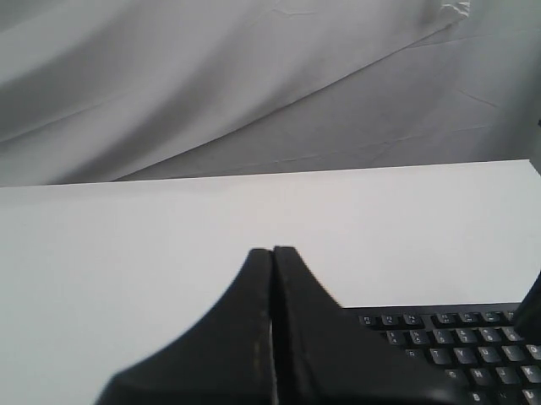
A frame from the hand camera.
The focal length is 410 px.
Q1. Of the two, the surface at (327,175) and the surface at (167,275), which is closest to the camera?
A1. The nearer one is the surface at (167,275).

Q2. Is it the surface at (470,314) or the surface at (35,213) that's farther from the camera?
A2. Farther: the surface at (35,213)

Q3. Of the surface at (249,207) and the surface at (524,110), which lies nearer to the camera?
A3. The nearer one is the surface at (249,207).

